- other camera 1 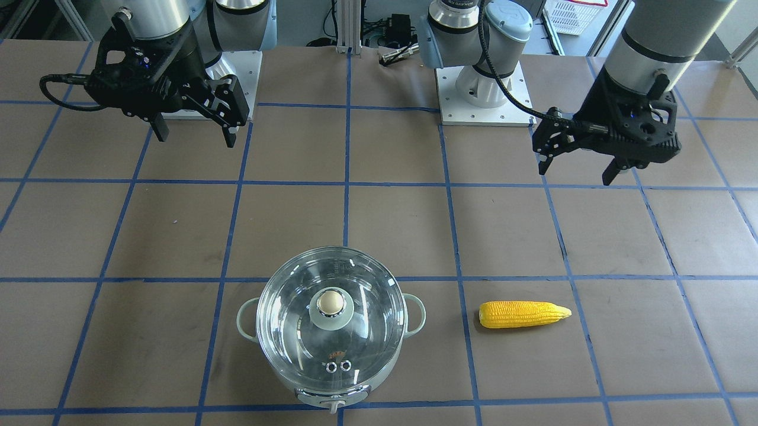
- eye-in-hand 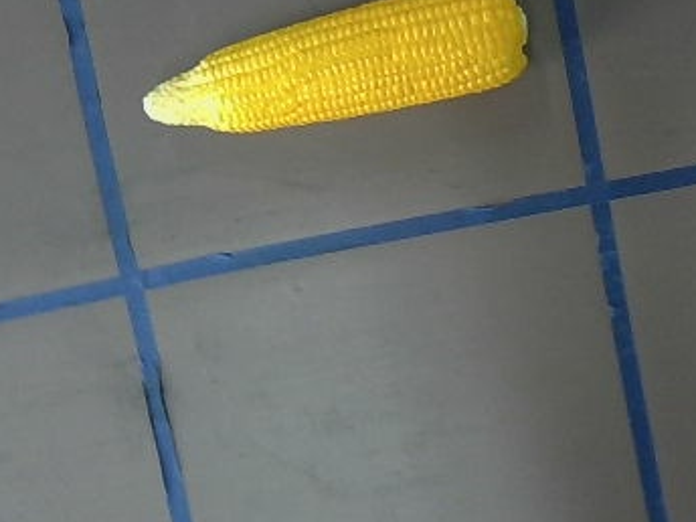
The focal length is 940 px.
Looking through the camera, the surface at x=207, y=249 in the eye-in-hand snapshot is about forty-eight centimetres away.
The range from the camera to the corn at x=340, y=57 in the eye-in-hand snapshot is forty-two centimetres.
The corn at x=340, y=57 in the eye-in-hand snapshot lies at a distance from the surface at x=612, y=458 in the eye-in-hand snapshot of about twenty-four centimetres.
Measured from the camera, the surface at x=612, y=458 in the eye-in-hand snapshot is forty-seven centimetres away.
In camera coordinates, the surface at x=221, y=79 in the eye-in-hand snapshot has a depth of forty-three centimetres.
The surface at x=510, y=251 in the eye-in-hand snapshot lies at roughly forty-six centimetres from the camera.
